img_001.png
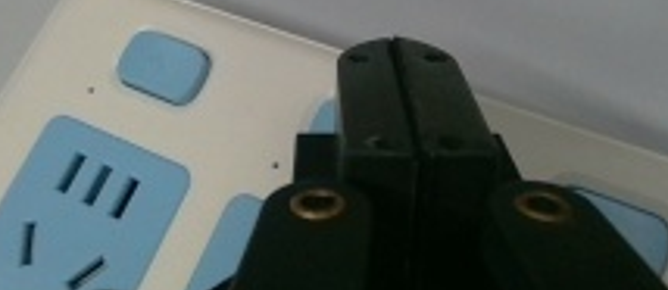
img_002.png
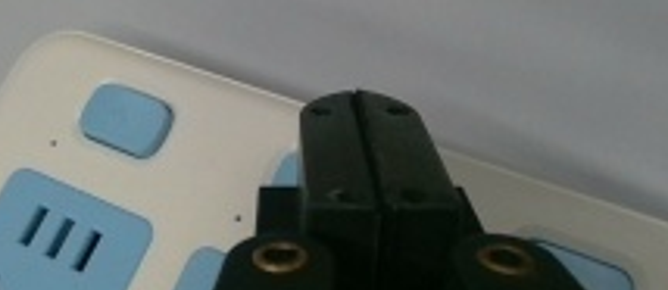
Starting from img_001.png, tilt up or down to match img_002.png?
up
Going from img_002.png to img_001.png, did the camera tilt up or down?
down
